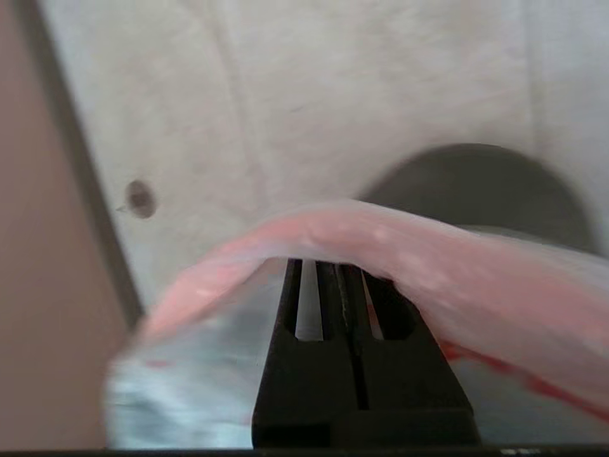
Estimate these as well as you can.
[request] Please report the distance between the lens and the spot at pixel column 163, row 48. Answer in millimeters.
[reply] I'd say 508mm.
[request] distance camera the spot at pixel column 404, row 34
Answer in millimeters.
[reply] About 374mm.
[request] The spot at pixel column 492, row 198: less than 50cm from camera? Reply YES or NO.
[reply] YES
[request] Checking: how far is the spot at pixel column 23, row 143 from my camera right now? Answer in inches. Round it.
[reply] The depth is 22in.
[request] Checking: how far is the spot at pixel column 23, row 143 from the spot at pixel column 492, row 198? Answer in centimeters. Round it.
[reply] Best guess: 60cm.
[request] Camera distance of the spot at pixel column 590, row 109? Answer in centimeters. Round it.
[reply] 32cm from the camera.
